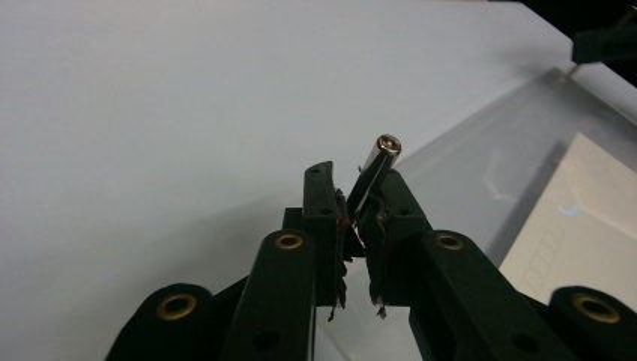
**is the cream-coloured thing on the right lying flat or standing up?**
lying flat

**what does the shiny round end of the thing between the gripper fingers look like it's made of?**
silvery metal

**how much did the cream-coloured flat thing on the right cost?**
i can't tell its price from the photo.

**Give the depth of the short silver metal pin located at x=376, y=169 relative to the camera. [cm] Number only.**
8.3

